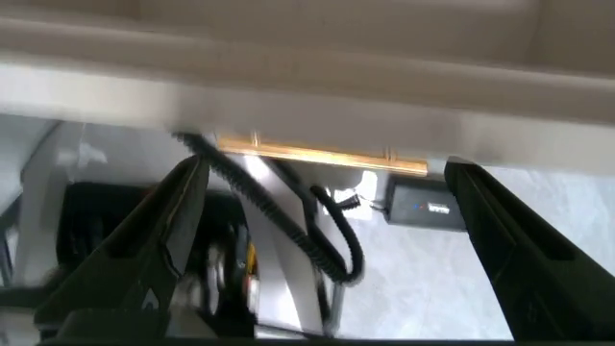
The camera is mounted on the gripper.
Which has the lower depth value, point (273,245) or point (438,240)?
Point (273,245)
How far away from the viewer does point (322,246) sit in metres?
0.461 meters
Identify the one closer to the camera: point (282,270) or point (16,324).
Point (16,324)
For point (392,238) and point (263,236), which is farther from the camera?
Point (392,238)
